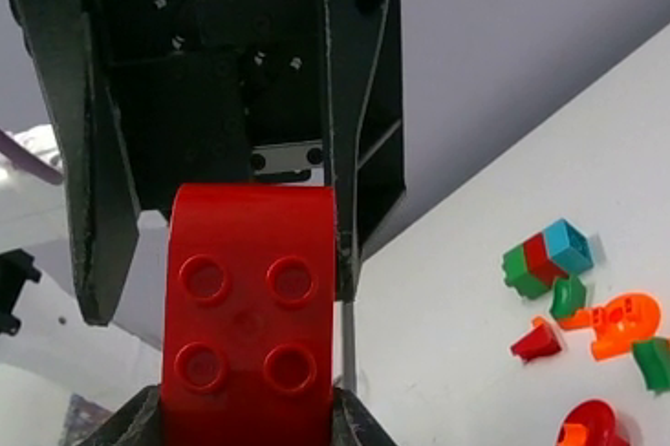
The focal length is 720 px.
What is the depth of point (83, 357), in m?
0.542
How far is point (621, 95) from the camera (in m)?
0.613
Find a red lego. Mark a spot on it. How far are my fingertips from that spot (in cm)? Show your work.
Where the fingertips would meet: at (248, 399), depth ≈ 14.9 cm
Red lego: at (249, 267), depth ≈ 13.6 cm
Forward = object depth - fingertip depth = 13.6 - 14.9 = -1.3 cm
Right of the fingertips ≈ 0.1 cm
Down from the fingertips ≈ -2.7 cm
Total distance = √(forward² + right² + down²) = √((-1.3)² + 0.1² + (-2.7)²) = 3.0 cm
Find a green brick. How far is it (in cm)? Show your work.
Position in the image: (656, 361)
Opposite edges: (647, 340), (668, 389)
Apparent span = √((668 - 647)² + (389 - 340)²) = 53 px
Physical span ≈ 3.3 cm
Distance = focal length × physical span / apparent span = 720 × 3.3 / 53 = 44.8 cm
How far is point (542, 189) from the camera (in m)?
0.639
